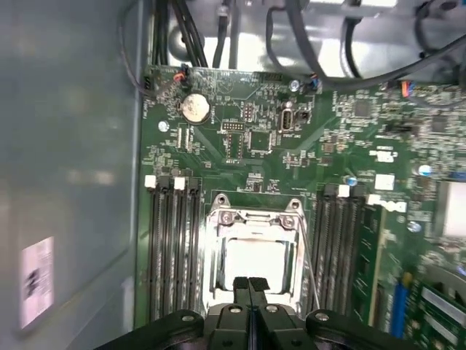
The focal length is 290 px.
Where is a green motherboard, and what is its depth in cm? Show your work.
Pixel: (266, 141)
Edges: (139, 196), (438, 204)
Apparent size = sqrt((438 - 139)^2 + (204 - 196)^2) = 299 px
Physical size ≈ 22.9 cm
Distance from the camera = focal length * physical size / apparent size = 290 * 22.9 / 299 = 22.2 cm
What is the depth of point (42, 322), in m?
0.117
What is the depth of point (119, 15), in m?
0.171
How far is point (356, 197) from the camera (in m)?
0.208
